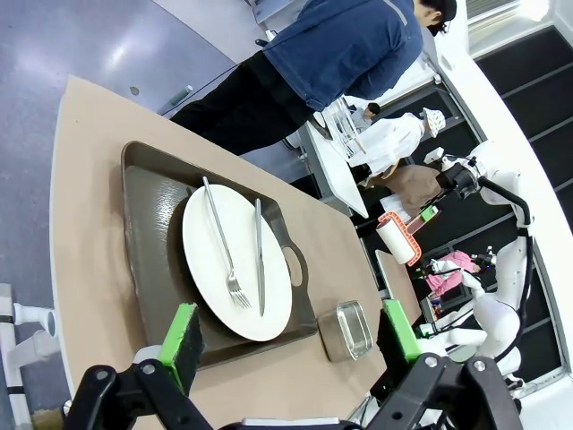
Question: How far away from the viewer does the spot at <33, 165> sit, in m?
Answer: Estimated at 0.985 m.

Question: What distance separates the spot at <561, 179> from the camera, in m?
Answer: Depth: 3.049 m.

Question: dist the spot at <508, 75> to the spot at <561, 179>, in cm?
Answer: Close to 161.2 cm.

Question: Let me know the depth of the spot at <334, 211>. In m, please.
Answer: Somewhere near 1.158 m.

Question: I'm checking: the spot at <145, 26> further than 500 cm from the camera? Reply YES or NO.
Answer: NO

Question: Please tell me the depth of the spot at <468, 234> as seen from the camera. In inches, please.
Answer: Maybe 156.3 in.

